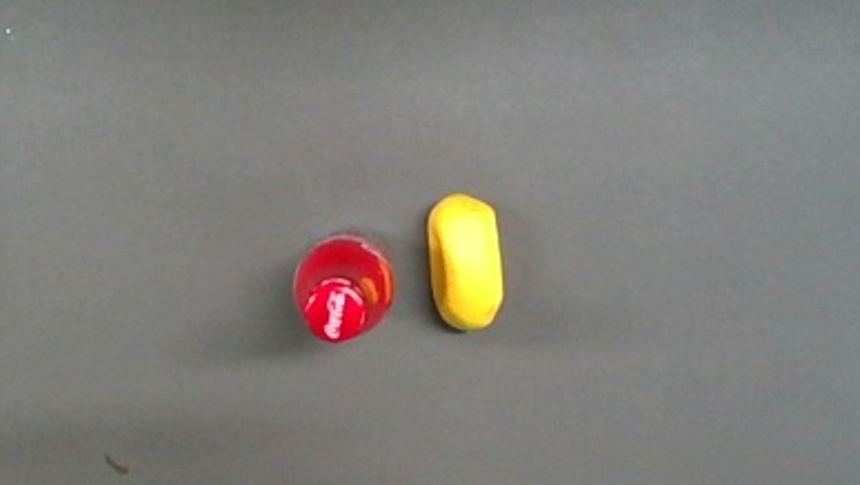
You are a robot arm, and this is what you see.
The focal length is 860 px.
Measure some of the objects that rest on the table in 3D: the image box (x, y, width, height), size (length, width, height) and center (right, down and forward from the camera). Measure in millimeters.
red bottle: [293, 234, 100, 109], [45, 41, 183], [-44, 16, 461] mm
yellow sponge: [429, 194, 75, 137], [81, 40, 45], [21, 13, 534] mm

